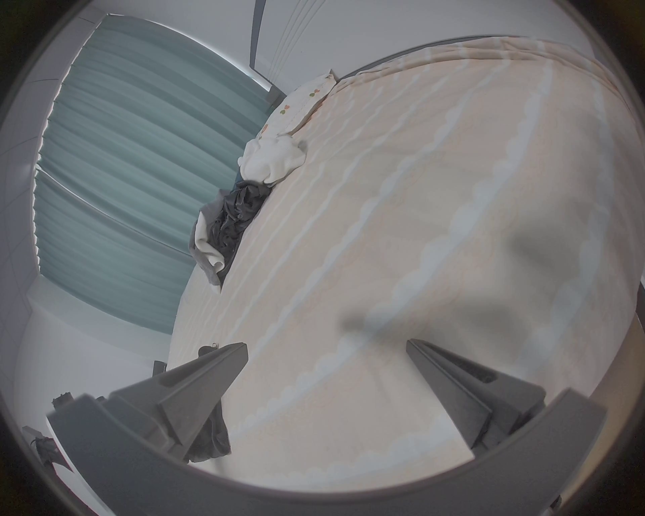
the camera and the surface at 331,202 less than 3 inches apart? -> No.
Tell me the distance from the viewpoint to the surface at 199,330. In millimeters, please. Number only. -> 459
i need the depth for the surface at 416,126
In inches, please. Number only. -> 6.1
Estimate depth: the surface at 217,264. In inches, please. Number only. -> 16.1
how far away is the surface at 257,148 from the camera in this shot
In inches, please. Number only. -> 14.2
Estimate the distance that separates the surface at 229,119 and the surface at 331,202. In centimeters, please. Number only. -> 158.9
